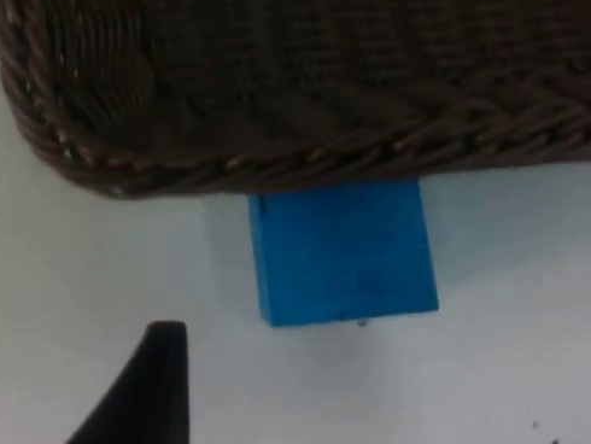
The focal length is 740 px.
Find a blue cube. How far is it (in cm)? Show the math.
Position in the image: (343, 253)
Edge pixels: (333, 185), (351, 319)
Size in pixels = √((351 - 333)² + (319 - 185)²) = 135 px
True size ≈ 3.9 cm
Depth = focal length × true size / size in pixels = 740 × 3.9 / 135 = 21.4 cm
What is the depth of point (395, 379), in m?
0.260
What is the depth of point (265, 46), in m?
0.267
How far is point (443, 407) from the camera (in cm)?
25.9
